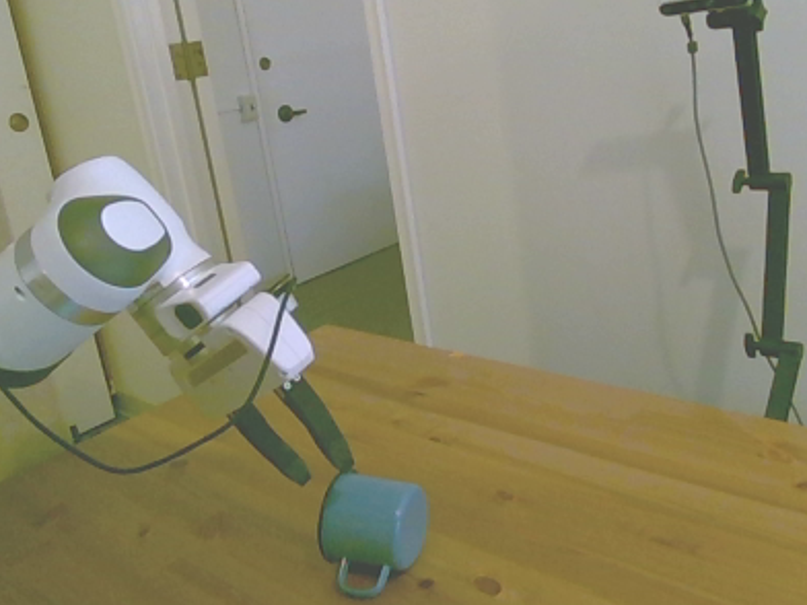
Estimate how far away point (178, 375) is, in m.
0.797
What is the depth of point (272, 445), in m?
0.783
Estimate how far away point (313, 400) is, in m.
0.717
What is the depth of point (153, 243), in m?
0.652
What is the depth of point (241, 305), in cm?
68.0
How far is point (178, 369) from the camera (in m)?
0.790
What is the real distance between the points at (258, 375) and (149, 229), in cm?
15.4
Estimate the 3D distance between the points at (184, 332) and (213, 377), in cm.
7.6
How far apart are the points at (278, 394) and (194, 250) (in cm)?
15.0
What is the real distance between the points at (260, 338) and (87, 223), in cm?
16.0
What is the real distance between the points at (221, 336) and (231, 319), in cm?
3.7
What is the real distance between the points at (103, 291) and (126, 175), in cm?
13.9
